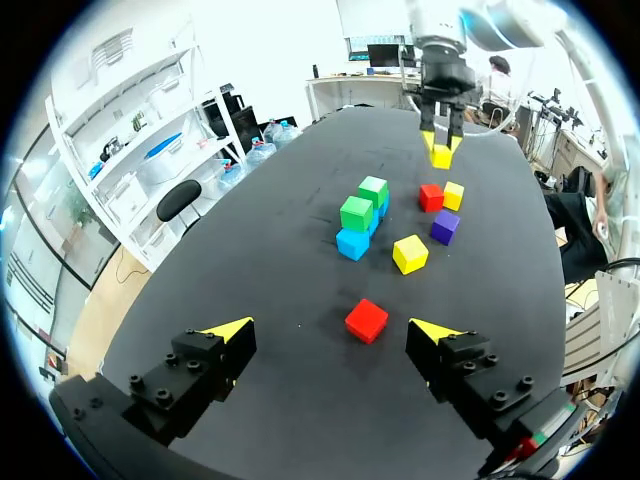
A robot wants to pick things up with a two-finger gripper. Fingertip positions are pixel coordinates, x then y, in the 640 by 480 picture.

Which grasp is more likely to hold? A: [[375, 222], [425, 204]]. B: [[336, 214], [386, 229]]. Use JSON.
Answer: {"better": "B", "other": "finger_hits_object"}

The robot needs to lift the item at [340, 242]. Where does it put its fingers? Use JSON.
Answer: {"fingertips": [[339, 218], [394, 202]]}

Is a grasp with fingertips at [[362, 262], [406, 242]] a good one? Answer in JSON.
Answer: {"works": false, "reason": "finger_hits_object"}

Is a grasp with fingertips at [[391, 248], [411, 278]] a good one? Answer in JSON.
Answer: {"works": true}

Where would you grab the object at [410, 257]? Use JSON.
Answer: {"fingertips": [[385, 267], [428, 248]]}

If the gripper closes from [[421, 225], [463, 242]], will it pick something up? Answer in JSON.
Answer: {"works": true}

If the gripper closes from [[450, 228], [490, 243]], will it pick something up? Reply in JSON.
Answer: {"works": false, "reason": "finger_hits_object"}

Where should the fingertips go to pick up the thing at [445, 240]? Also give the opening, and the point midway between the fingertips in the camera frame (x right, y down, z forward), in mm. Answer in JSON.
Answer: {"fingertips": [[428, 223], [459, 241]], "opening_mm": 52, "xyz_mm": [157, -17, 259]}

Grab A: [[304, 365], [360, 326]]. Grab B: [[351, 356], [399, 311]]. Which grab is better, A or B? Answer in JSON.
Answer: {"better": "B", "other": "finger_hits_object"}

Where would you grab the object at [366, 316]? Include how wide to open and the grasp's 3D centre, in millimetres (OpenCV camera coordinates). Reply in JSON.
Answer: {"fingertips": [[346, 311], [388, 339]], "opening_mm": 54, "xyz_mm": [38, 83, 202]}

